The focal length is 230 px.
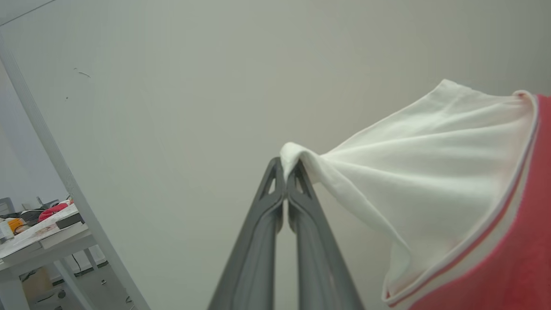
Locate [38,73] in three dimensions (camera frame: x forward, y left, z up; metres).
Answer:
(0.259, 0.287, 0.098)

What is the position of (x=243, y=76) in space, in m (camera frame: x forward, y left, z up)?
(0.312, 0.044, 0.109)

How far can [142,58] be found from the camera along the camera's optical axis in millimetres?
274

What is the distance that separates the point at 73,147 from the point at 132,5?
19.2cm

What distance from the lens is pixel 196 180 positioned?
0.333 meters

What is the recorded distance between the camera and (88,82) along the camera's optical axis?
0.272 metres

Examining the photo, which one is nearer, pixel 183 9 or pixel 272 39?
pixel 183 9

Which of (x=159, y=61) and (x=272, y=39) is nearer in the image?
(x=159, y=61)

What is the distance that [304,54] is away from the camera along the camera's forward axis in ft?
1.157

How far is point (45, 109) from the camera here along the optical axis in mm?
271

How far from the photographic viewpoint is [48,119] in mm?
274

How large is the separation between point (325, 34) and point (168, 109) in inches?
10.37

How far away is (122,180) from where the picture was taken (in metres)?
0.308

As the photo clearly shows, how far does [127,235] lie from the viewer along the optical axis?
1.079 feet

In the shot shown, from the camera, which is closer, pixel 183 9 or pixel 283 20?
pixel 183 9

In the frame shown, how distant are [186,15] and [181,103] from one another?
0.356 ft

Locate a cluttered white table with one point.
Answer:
[27,236]

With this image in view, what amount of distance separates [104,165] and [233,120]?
180mm
